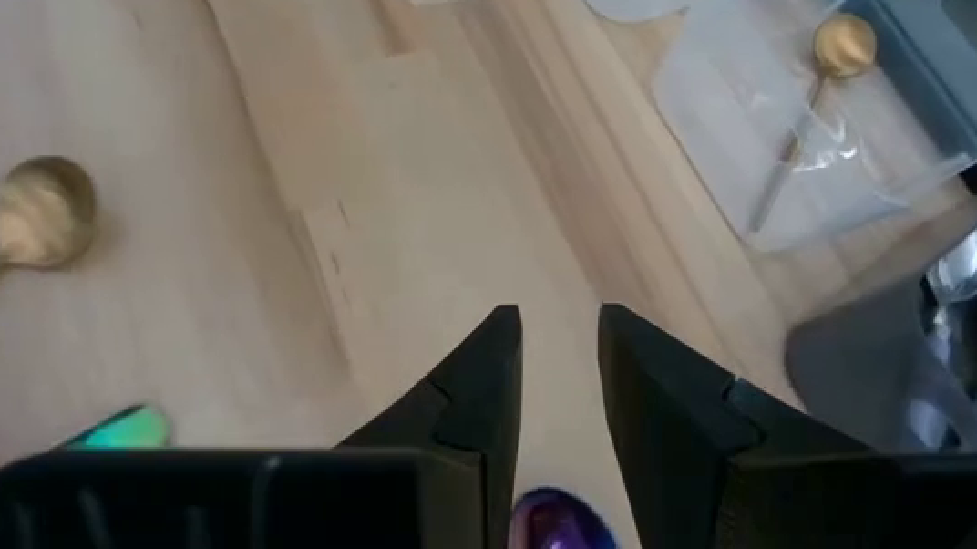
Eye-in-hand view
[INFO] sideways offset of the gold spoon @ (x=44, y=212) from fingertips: Left by 17.5 centimeters.
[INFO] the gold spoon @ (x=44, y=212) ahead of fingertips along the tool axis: 9.9 centimeters.
